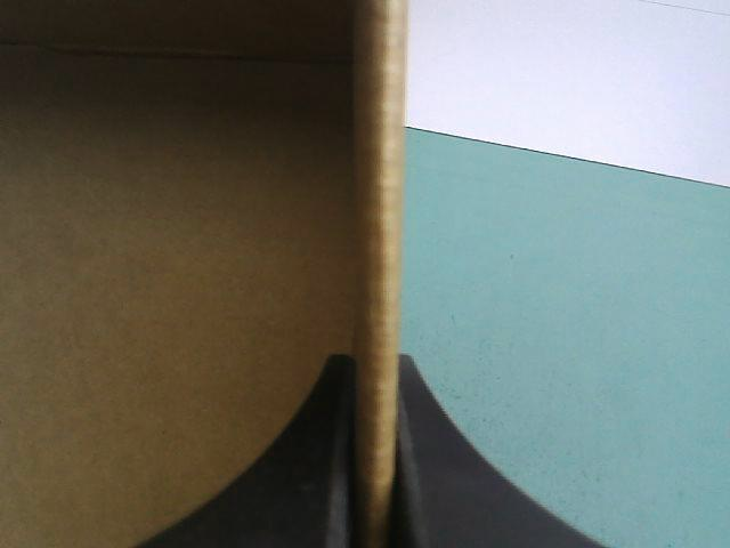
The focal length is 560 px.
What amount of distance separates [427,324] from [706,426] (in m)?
0.233

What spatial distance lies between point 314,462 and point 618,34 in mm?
634

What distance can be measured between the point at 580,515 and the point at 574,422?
6.7cm

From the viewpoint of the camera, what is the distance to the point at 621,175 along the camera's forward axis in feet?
1.947

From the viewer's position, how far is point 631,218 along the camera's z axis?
1.846 ft

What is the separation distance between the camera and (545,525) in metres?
0.064

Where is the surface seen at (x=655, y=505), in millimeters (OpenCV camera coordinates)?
(215, 190, 418)

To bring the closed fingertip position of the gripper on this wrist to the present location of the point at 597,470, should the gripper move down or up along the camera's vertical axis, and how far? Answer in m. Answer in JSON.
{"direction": "down", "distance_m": 0.136}

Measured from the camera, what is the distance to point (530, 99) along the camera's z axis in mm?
615

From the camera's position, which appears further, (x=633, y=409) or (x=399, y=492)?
(x=633, y=409)

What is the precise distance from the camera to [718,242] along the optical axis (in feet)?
1.809

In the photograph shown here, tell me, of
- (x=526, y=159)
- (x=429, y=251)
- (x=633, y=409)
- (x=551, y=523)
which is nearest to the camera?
(x=551, y=523)

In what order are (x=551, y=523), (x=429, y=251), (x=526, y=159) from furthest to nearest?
(x=526, y=159)
(x=429, y=251)
(x=551, y=523)

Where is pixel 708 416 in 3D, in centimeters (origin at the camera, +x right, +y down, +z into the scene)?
(27.7, 13.5, 45.7)

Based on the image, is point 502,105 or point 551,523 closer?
point 551,523

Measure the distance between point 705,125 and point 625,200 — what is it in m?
0.122

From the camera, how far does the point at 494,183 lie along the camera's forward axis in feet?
1.896

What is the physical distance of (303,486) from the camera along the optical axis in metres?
0.072

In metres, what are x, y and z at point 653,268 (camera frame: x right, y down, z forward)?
(0.270, 0.020, 0.531)

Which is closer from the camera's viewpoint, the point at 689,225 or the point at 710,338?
the point at 710,338

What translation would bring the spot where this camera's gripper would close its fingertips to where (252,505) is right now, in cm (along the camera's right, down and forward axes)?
(-1.5, -0.2, -5.5)

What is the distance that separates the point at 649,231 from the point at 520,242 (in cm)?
13.1

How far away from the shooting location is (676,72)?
1.936 feet

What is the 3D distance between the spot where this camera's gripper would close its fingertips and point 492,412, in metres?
0.356

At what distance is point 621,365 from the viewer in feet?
1.564

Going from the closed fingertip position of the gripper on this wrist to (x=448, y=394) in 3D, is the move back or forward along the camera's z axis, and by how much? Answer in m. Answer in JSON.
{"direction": "forward", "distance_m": 0.333}

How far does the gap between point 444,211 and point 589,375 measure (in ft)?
0.644
